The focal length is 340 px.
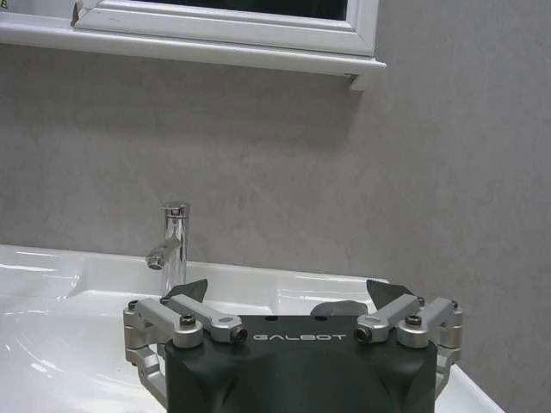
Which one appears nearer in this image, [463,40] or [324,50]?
[324,50]

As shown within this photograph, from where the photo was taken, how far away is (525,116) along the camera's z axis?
0.65 m

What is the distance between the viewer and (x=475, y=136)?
65.3cm

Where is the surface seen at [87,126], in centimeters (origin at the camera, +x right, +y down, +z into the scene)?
(-35.5, -16.1, 65.0)

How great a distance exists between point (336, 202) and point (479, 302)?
359mm

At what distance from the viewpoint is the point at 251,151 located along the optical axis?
2.144 feet

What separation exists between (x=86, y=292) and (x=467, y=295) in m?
0.75

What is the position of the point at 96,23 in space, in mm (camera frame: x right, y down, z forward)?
(-275, -293, 528)

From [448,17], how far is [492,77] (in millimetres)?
143

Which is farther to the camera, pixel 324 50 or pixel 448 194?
pixel 448 194

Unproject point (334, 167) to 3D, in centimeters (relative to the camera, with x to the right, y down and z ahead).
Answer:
(12.5, -8.1, 65.6)

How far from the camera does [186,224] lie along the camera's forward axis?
0.58m

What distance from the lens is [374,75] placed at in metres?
0.55

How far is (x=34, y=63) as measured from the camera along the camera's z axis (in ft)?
2.10

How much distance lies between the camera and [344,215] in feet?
2.18

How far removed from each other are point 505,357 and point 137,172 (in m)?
0.84

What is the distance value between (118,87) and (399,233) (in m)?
0.62

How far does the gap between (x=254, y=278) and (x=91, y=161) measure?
39.1cm

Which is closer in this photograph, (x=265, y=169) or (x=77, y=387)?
(x=77, y=387)

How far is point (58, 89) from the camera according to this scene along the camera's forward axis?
25.36 inches

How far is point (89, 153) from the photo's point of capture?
653 millimetres
